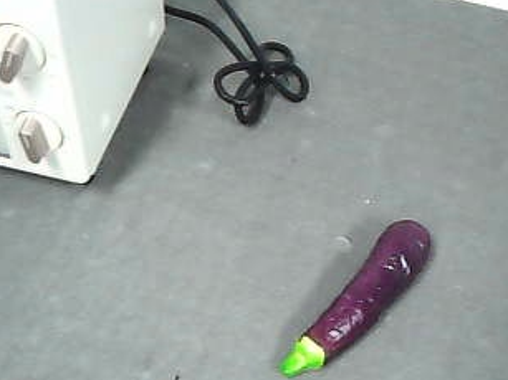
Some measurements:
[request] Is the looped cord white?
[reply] No, the looped cord is black.
[request] How far from the camera would you say the purple eggplant at (363, 296) is (m)?
[reply] 0.547 m
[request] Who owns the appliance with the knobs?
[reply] I can't tell from the photo who owns it.
[request] Do you know how wide the purple eggplant at (363, 296) is (m)?
[reply] 0.035 m
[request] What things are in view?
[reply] There is an eggplant, part of a white appliance with knobs, and a bundled black cord on a grey surface.
